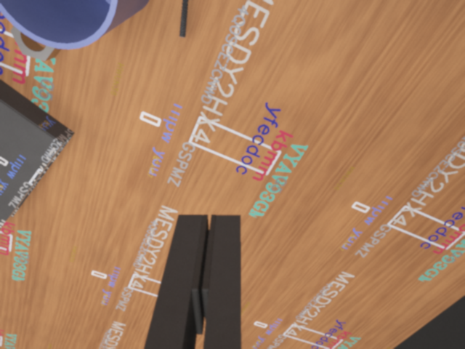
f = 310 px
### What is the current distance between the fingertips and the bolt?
21.0 cm

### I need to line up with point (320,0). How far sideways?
Right: 7.5 cm

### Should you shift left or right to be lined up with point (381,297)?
Right

